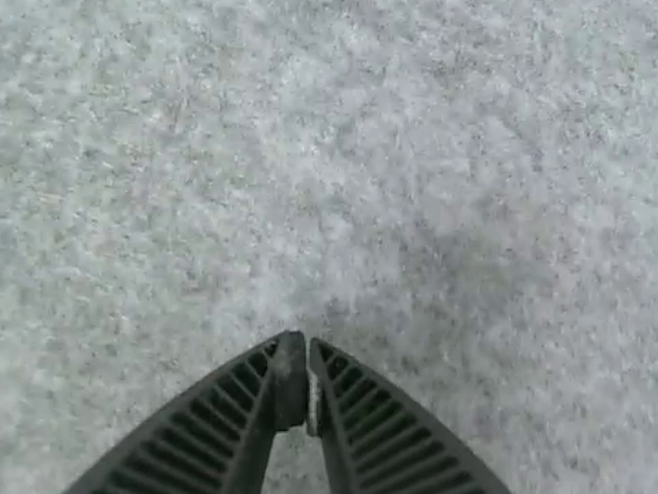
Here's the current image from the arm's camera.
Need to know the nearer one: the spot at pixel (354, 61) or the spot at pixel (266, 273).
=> spot at pixel (266, 273)
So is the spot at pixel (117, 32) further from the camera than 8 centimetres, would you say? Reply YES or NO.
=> YES
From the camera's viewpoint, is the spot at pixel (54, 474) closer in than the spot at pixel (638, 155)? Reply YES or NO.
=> YES
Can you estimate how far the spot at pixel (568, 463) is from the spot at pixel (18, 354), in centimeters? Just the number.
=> 15.5
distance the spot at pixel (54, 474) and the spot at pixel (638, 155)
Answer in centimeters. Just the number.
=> 21.9
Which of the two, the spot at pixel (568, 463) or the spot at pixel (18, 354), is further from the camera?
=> spot at pixel (568, 463)
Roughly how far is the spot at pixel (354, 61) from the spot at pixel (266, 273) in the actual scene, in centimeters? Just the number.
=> 8.1
